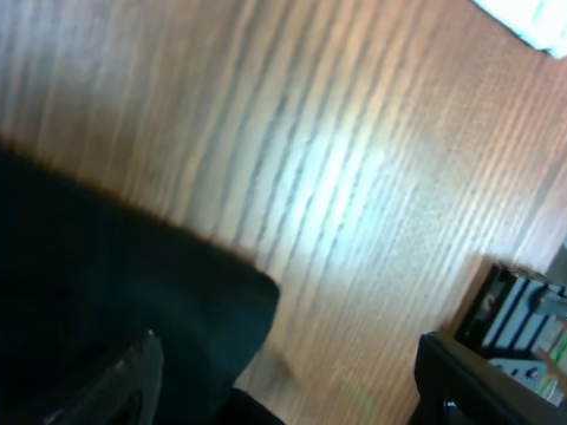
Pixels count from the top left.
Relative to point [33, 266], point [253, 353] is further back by 1.9 inches.
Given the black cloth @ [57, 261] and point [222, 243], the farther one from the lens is point [222, 243].
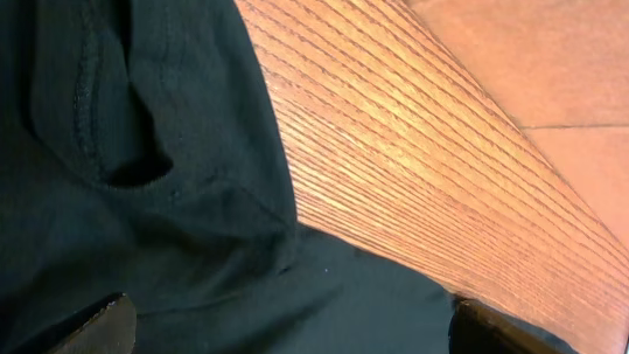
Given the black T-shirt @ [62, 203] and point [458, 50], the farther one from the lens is point [458, 50].
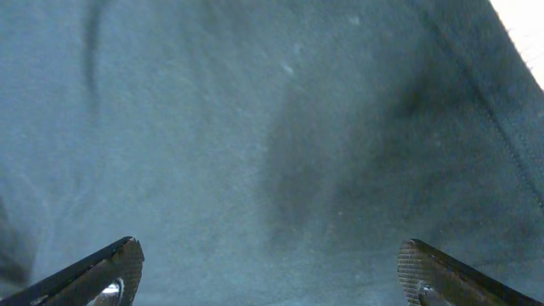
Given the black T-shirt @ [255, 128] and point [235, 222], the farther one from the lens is point [235, 222].
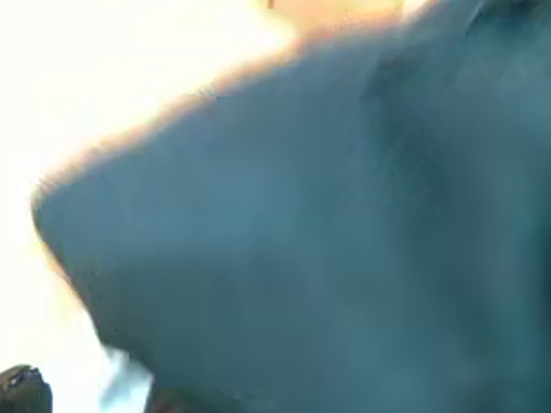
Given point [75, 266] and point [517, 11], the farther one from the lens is point [517, 11].
